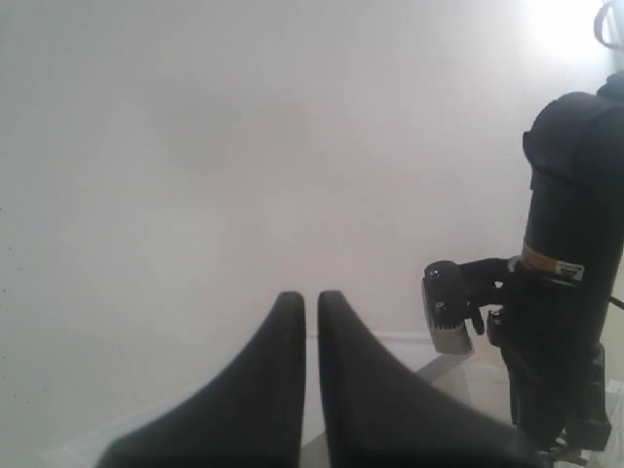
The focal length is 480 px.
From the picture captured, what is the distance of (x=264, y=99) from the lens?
714mm

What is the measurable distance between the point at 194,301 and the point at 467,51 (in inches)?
28.87

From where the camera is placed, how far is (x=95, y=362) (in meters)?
0.544

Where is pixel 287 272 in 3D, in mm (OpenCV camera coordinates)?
(-34, 90, 714)

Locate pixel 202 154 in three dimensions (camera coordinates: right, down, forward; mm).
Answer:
(-145, -78, 648)

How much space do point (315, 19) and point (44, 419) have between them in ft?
2.157

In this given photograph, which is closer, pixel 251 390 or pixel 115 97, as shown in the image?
pixel 251 390

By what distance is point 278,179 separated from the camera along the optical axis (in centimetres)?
72.0

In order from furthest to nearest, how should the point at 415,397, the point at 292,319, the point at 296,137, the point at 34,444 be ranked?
the point at 296,137, the point at 34,444, the point at 292,319, the point at 415,397

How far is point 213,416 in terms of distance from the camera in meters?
0.065

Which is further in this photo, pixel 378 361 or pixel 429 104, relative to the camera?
pixel 429 104

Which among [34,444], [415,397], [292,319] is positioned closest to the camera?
[415,397]

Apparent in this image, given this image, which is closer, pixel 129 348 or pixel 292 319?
pixel 292 319

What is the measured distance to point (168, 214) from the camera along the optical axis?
0.615 meters

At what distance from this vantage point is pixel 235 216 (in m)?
0.671

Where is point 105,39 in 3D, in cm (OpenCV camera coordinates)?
(-24.9, -21.0, 59.0)

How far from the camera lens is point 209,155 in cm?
65.4

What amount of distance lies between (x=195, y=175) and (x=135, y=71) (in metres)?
0.147

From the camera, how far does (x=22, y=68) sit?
53.4 centimetres

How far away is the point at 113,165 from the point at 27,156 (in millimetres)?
89

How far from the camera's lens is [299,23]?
758 millimetres

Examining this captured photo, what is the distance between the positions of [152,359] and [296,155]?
353mm

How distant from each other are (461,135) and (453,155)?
49 mm
